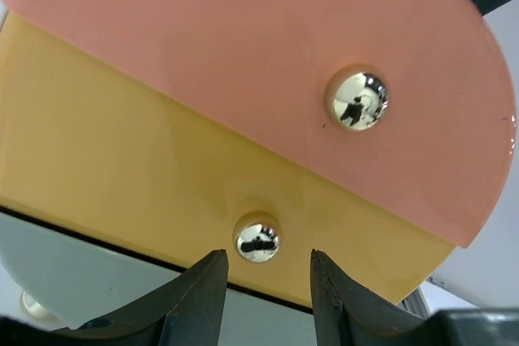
Query: Given the gripper's current pointing direction, how far ahead of the fingertips is the chrome knob located at (356,96)? I need it in cm. A rough figure will do.
Result: 3cm forward.
Query: State the lateral offset of the chrome knob located at (356,96) with respect to the gripper tips. I need it in cm. A rough figure will do.
Result: Maybe 3cm right.
